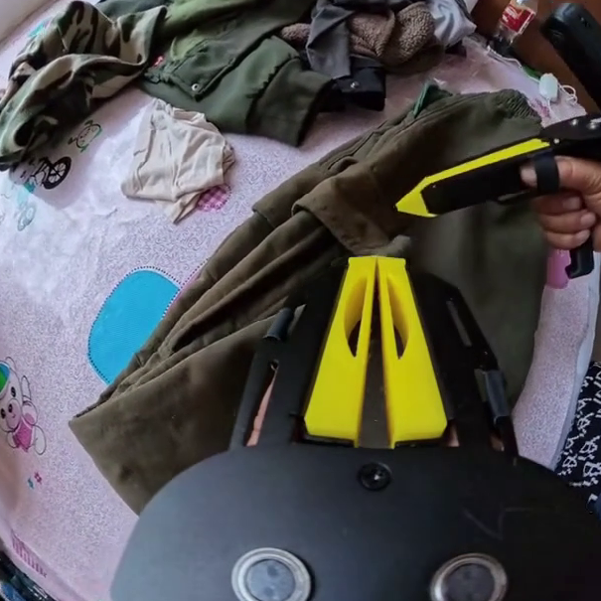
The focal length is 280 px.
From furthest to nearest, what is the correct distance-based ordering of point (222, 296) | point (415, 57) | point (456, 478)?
point (415, 57)
point (222, 296)
point (456, 478)

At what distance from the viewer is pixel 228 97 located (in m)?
0.309

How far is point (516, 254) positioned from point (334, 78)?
327mm

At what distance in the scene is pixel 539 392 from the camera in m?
0.270

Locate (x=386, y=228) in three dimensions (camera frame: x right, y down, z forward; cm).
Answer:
(8.7, -7.3, 26.9)

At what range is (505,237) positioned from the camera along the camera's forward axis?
0.277 metres

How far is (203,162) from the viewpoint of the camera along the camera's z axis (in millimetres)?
307

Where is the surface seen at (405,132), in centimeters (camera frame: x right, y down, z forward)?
(11.1, -18.7, 25.9)

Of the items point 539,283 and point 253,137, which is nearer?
point 539,283

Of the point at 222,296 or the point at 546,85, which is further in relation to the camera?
the point at 546,85

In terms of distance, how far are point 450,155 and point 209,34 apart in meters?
0.430

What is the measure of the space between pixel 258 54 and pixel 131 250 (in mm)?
310

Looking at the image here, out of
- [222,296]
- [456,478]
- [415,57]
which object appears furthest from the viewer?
[415,57]

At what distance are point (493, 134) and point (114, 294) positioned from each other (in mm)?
531

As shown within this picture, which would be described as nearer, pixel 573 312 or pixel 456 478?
pixel 456 478

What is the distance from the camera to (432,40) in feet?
1.006

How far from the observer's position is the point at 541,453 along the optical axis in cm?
24.6

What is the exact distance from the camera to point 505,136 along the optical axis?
27.5 cm

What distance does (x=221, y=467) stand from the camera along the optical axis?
0.185 feet

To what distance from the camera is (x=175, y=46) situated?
0.322 metres

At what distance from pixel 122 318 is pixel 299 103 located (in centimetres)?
33.0

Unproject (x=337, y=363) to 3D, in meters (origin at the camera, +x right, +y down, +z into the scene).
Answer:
(0.010, 0.018, 0.080)

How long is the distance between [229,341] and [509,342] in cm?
26.7
